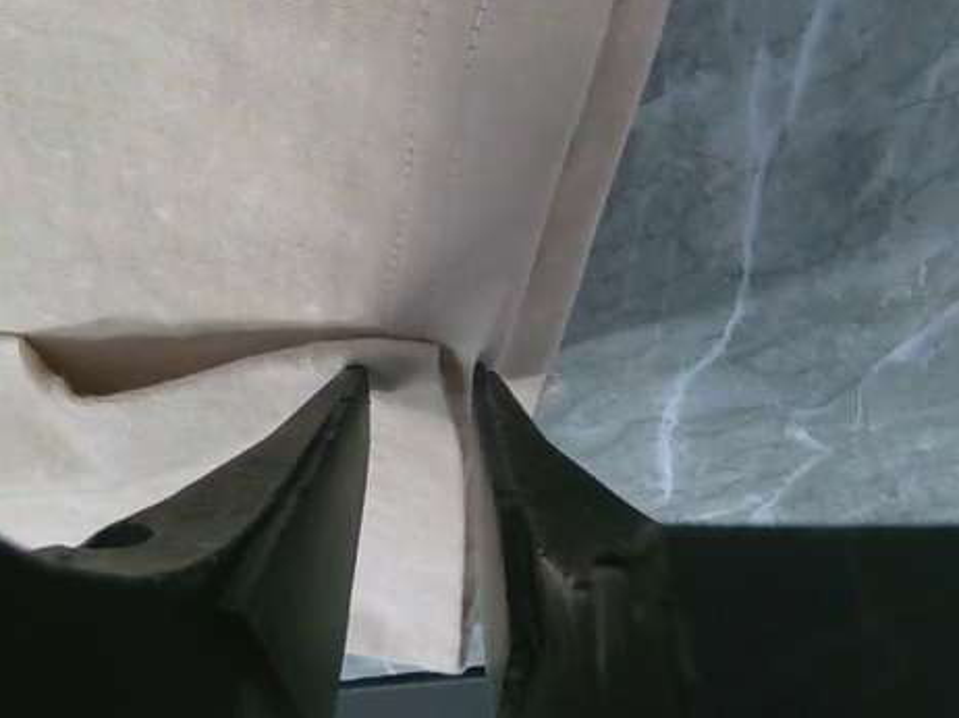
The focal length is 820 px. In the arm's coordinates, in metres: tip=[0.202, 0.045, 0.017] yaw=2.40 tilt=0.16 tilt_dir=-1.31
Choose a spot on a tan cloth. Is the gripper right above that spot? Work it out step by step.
Tan cloth: at (177, 84)
Going straight down, the gripper lands at: (421, 368)
Gap right in the picture ≈ -0.035 m
Gap up in the picture ≈ 0.056 m
Picture right, in the arm's axes = (cos(yaw), sin(yaw)) = (cos(2.40), sin(2.40)) = (-0.737, 0.675)
Picture up, in the arm's axes = (-sin(yaw), cos(yaw)) = (-0.675, -0.737)
Move = gap right × picture right + gap up × picture up = -0.035 × (-0.737, 0.675) + 0.056 × (-0.675, -0.737) = (-0.012, -0.065) m
Target = tip + move = (0.202, 0.045) + (-0.012, -0.065) = (0.190, -0.020) m
Distance to move = √((-0.012)² + (-0.065)²) = 0.066 m
Lined up (within 0.02 m)? 0.066 ≥ 0.02, so no
